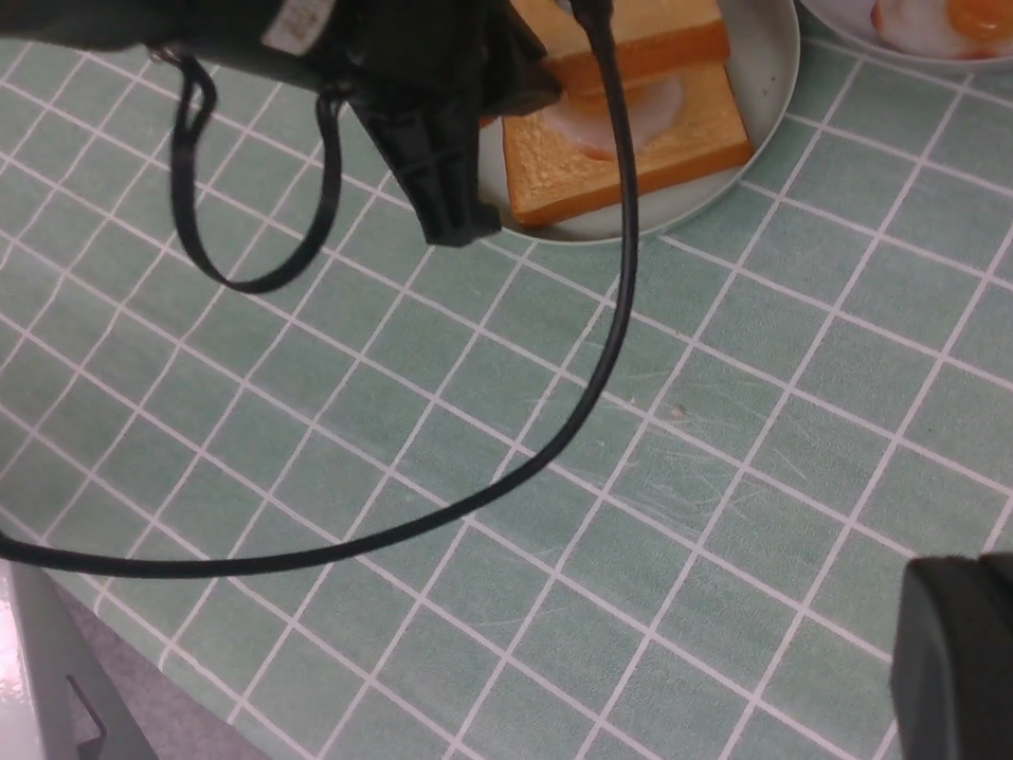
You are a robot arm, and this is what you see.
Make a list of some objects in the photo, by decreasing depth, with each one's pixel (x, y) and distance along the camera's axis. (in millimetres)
- white plate: [764, 35]; 465 mm
- toy bread slice: [550, 180]; 457 mm

